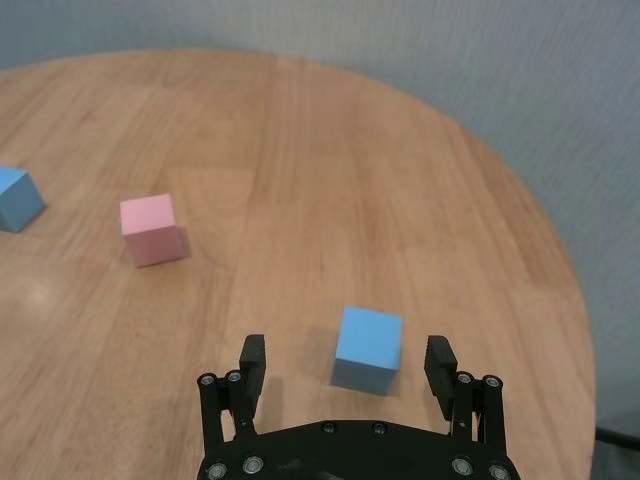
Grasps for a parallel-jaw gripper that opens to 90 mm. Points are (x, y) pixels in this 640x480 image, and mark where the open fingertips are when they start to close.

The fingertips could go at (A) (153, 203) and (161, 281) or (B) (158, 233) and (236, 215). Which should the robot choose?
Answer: A

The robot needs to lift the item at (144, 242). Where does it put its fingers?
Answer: [[112, 248], [196, 230]]

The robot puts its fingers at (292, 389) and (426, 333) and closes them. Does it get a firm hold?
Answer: Yes

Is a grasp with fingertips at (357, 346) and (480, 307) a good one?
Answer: No

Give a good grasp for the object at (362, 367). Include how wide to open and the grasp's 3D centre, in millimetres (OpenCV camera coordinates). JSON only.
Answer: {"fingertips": [[314, 349], [413, 368]], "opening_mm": 53, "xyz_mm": [23, 62, 208]}

